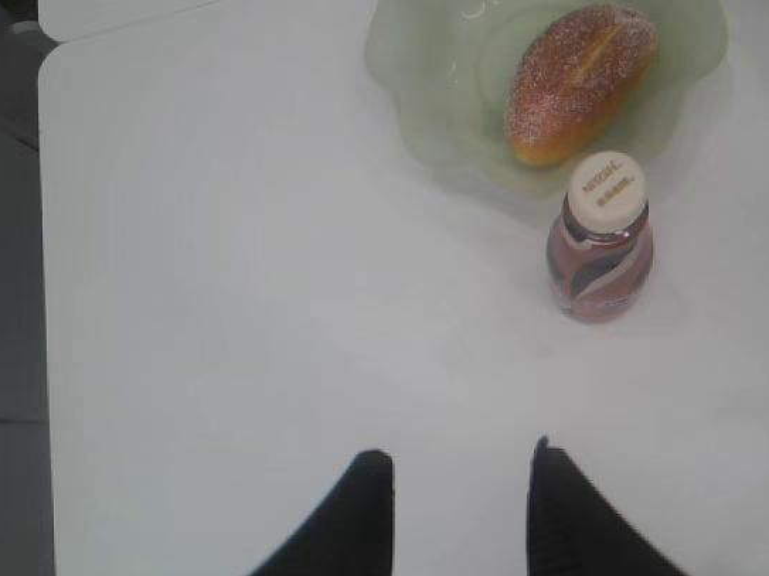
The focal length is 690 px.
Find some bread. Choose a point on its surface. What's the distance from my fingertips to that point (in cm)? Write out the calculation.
Where the fingertips would meet: pixel (459, 499), depth ≈ 12.0 cm
Bread: pixel (582, 67), depth ≈ 40.7 cm
Forward = object depth - fingertip depth = 40.7 - 12.0 = 28.7 cm
Right of the fingertips ≈ 7.7 cm
Down from the fingertips ≈ -17.6 cm
Total distance = sqrt(forward^2 + right^2 + down^2) = sqrt(28.7^2 + 7.7^2 + (-17.6)^2) = 34.5 cm
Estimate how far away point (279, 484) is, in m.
0.459
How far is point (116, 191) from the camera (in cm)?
52.3
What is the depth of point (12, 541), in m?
1.049
